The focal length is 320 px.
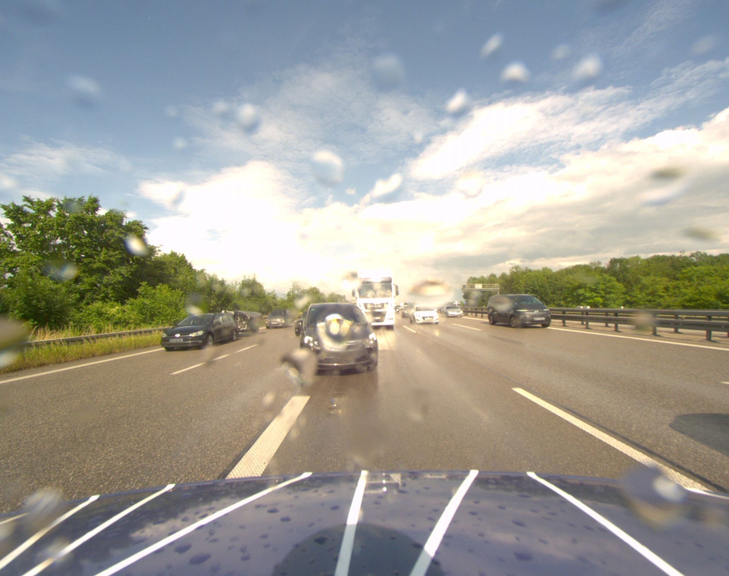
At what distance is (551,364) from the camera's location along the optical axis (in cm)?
801

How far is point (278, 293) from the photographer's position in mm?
54873

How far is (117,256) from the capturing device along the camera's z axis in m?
23.0

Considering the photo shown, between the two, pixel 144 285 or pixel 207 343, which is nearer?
pixel 207 343

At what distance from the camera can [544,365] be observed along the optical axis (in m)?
7.98

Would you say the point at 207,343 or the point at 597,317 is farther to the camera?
the point at 597,317

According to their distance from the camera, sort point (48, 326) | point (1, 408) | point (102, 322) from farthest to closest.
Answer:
1. point (102, 322)
2. point (48, 326)
3. point (1, 408)

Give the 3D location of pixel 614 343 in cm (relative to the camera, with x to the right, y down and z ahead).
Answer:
(892, 200, 1138)

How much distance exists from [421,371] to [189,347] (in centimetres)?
926

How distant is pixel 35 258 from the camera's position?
791 inches

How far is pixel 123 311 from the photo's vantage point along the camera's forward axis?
18926 millimetres

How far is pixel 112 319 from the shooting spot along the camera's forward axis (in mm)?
17938

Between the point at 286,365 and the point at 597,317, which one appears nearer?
the point at 286,365

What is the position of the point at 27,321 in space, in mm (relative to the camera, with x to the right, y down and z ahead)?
(-13665, 1392, 13087)

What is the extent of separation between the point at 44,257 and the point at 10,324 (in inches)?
456

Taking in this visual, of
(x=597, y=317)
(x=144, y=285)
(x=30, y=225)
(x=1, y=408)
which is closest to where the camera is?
(x=1, y=408)

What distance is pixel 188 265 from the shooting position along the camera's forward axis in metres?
36.7

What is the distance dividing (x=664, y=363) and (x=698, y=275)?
69.4 meters

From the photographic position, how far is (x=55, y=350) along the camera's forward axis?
10.6 m

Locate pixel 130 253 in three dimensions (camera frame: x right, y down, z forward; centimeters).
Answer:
(-1682, -241, 2355)

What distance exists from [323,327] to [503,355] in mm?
5396

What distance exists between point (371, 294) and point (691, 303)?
54.4 meters

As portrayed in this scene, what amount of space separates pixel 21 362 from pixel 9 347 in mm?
933
